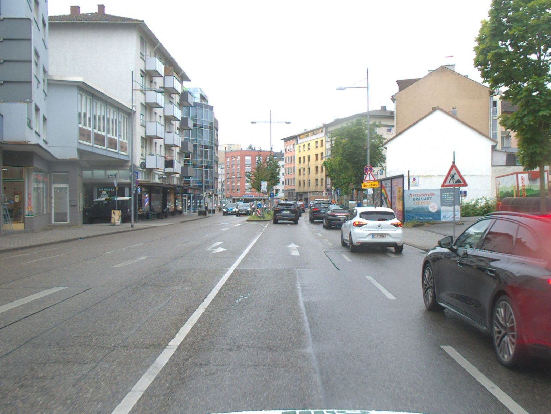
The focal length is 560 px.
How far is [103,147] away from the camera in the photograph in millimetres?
41153

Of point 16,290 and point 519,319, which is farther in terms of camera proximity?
point 16,290

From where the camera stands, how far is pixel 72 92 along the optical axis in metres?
36.0

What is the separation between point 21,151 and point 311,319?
23.6m

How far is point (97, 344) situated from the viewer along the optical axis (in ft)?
20.3

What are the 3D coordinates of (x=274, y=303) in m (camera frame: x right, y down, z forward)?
(-0.02, 1.43, 8.73)

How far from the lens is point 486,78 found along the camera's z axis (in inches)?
486

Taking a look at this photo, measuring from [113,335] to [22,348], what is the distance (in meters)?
0.99

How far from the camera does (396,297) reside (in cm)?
928

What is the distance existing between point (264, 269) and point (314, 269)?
1158 millimetres

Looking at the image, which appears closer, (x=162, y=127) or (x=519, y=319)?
(x=519, y=319)

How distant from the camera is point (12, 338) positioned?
21.0ft

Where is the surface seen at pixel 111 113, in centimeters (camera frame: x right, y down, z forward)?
(-1249, -680, 4296)

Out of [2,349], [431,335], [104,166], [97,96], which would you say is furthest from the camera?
[104,166]

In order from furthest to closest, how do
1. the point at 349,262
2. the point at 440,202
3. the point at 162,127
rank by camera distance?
the point at 162,127
the point at 440,202
the point at 349,262

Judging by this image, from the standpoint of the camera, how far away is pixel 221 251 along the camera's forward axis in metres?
17.6

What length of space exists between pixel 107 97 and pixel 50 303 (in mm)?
33764

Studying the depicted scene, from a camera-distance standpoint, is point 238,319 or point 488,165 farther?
point 488,165

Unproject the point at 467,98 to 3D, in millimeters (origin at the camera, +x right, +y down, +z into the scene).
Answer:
(21444, -11524, 61407)

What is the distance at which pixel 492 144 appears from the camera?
173ft

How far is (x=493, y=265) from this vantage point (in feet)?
19.4

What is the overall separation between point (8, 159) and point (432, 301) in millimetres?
25267

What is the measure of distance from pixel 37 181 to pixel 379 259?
2022 centimetres
